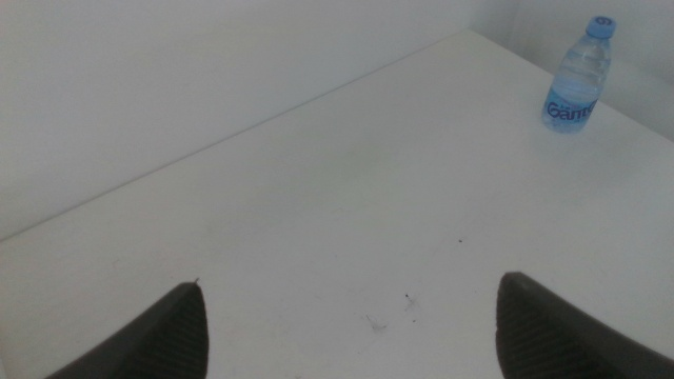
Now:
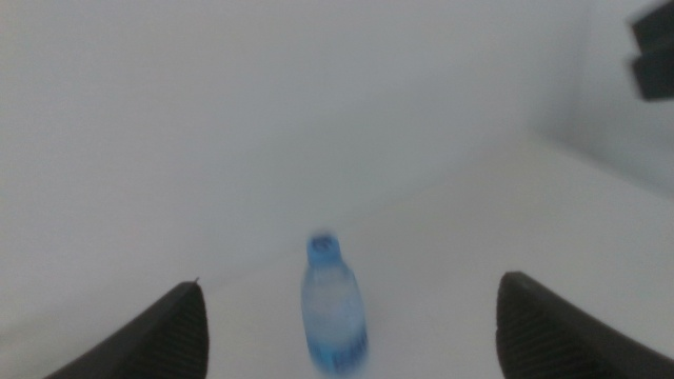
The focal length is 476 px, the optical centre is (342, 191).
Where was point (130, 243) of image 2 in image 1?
[65, 129]
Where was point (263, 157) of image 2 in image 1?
[199, 41]
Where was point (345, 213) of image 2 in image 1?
[286, 99]
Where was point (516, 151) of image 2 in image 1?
[454, 39]
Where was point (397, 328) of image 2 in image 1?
[332, 208]
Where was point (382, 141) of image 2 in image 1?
[322, 26]
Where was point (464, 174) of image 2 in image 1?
[403, 62]
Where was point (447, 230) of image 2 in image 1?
[382, 117]
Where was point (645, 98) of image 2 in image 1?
moved
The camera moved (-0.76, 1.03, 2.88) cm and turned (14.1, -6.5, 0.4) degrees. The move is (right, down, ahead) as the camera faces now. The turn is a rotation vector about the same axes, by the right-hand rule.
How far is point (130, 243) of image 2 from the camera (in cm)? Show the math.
In image 1: (65, 129)
Lens distortion: small
With the camera's turn undone = (65, 129) rotated by (-14.1, 6.5, -0.4) degrees = (133, 249)
Disparity in y = 249 − 243 = 6 px, too small to triangulate
Depth ≈ 56.0 cm
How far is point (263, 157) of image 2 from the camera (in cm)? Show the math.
In image 1: (199, 41)
Lens distortion: small
With the camera's turn undone = (199, 41) rotated by (-14.1, 6.5, -0.4) degrees = (261, 166)
Disparity in y = 166 − 157 = 9 px, too small to triangulate
Depth ≈ 60.2 cm
